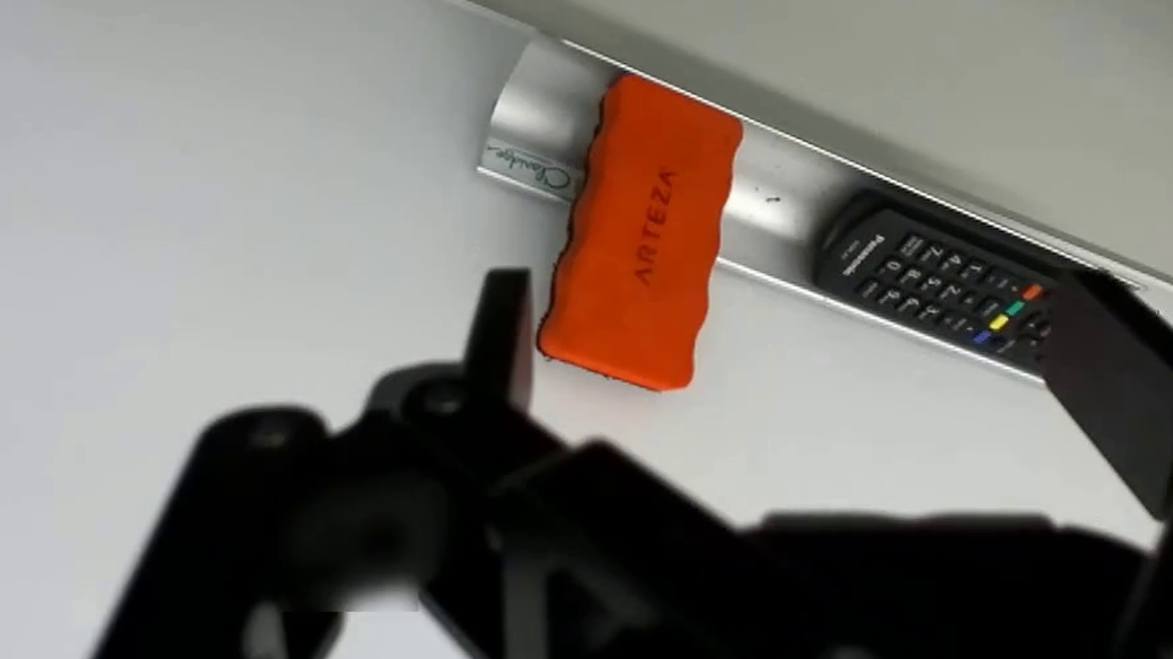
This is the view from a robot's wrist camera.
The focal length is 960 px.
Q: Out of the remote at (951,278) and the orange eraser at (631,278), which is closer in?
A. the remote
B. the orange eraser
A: B
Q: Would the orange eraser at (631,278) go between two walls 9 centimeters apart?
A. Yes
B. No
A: A
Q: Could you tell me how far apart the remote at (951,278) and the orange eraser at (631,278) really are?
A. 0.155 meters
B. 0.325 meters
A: A
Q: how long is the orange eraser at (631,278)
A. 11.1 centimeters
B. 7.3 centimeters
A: A
